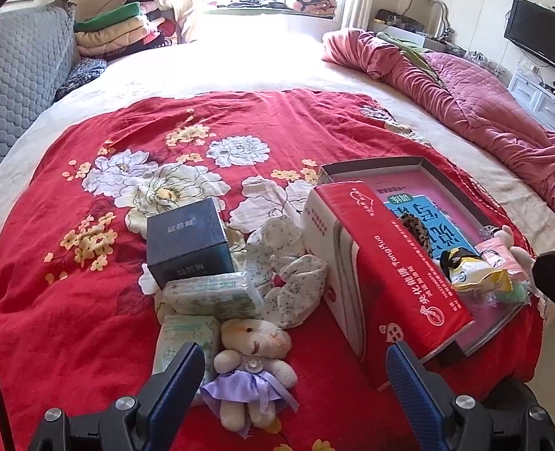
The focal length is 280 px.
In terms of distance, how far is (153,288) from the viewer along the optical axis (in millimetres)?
273

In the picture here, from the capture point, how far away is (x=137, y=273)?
284mm

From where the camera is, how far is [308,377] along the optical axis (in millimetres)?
212

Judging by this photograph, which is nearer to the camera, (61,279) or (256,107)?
(61,279)

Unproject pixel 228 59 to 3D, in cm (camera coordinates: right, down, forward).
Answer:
(-21.1, -69.5, 99.7)

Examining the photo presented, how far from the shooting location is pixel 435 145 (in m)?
0.586

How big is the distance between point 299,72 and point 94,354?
3.211ft

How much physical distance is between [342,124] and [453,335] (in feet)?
1.579

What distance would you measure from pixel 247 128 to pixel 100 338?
17.33 inches

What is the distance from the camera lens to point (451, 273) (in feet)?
0.713

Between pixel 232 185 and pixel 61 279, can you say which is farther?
pixel 232 185

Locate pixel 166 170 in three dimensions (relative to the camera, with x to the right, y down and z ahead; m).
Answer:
(-0.173, -0.091, 0.409)

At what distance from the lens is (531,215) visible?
43.9cm

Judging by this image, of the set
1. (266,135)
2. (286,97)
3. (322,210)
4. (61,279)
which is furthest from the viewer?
(286,97)

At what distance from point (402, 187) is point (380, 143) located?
137 millimetres

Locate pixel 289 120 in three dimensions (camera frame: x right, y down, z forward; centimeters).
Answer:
(2.2, -22.5, 56.3)

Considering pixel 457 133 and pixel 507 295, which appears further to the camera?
pixel 457 133

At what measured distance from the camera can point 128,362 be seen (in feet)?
0.696

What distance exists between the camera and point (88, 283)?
26.1cm

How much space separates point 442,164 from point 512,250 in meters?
0.254

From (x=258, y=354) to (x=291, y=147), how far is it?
1.196 feet

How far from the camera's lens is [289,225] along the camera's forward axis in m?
0.269

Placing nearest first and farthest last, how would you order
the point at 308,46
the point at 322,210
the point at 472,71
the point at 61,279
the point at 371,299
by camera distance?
the point at 371,299, the point at 322,210, the point at 61,279, the point at 472,71, the point at 308,46
